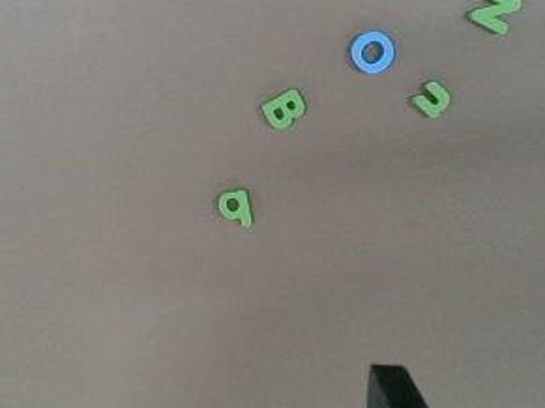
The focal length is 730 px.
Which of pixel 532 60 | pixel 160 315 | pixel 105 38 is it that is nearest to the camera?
pixel 105 38

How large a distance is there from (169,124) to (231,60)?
0.238 ft

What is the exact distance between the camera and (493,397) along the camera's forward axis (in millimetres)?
695

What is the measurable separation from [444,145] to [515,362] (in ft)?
0.702

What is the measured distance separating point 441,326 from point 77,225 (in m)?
0.329

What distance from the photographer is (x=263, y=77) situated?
0.583 m

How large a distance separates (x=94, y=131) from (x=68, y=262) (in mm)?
118

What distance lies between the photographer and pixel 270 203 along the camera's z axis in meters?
0.618

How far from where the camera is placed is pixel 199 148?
597mm

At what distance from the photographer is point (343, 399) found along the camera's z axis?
68.3 centimetres

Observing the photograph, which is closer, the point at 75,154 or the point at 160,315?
the point at 75,154

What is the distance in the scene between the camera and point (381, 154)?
0.613 meters

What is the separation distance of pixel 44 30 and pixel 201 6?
0.418 ft

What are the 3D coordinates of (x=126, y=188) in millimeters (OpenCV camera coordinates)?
(-123, -14, 602)

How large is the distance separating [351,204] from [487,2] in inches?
7.74

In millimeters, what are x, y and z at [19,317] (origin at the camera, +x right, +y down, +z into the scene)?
(-222, 99, 631)

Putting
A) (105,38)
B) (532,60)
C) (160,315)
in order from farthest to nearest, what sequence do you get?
(160,315) > (532,60) > (105,38)

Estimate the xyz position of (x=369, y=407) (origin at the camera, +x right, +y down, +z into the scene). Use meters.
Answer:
(0.019, 0.041, 0.156)

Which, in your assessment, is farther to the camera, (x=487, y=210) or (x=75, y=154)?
(x=487, y=210)

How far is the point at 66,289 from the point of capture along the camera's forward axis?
62.6 centimetres

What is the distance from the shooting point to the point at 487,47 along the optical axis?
1.944 ft

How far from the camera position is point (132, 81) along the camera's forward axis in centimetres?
57.4

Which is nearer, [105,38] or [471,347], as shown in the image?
[105,38]
